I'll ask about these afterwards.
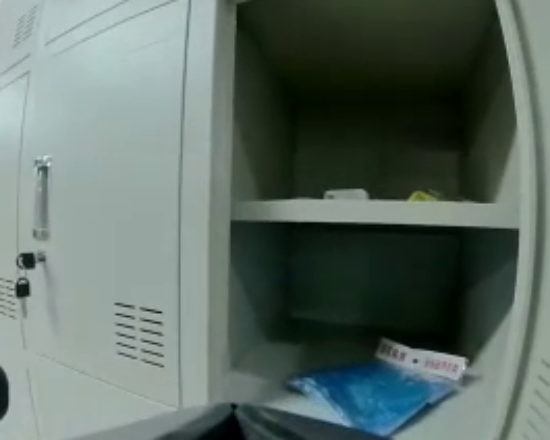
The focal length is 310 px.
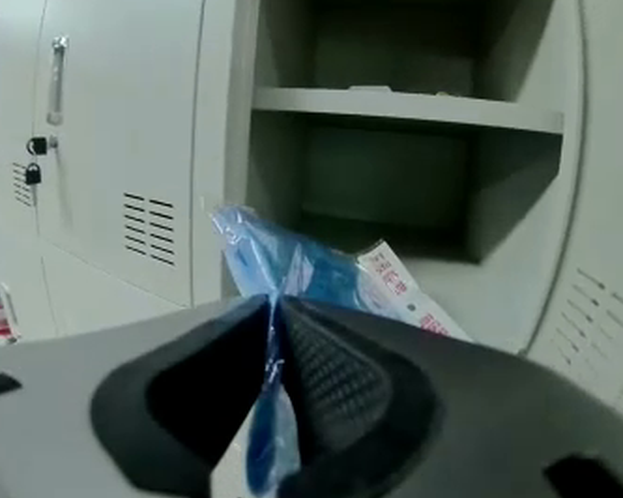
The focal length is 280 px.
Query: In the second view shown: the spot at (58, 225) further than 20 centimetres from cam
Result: yep
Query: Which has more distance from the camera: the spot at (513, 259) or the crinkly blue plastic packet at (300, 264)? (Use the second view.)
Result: Looks like the spot at (513, 259).
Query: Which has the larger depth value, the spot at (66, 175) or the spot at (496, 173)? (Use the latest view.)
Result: The spot at (496, 173), I'd say.
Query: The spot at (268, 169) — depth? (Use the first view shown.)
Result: Depth: 48.7 centimetres.
